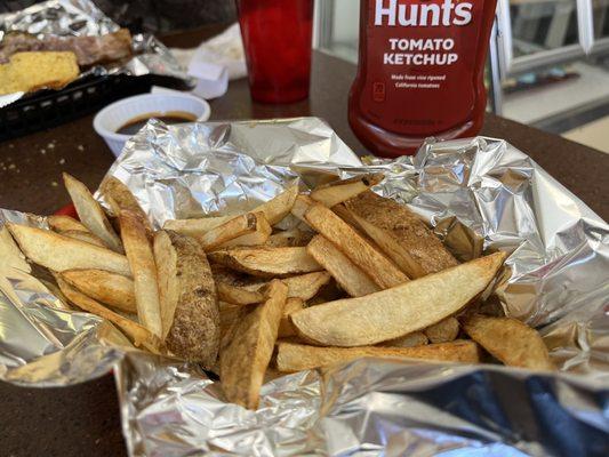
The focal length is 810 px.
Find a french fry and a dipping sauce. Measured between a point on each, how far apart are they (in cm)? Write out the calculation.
French fry: at (398, 307), depth ≈ 30.9 cm
Dipping sauce: at (163, 118), depth ≈ 50.1 cm
Difference across the image ≈ 15.7 cm
Depth difference = 50.1 - 30.9 = 19.2 cm
Distance = √(difference across the image² + depth difference²) = √(15.7² + 19.2²) = 24.8 cm
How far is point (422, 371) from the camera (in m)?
0.27
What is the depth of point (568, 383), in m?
0.26
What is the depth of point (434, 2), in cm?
39.5
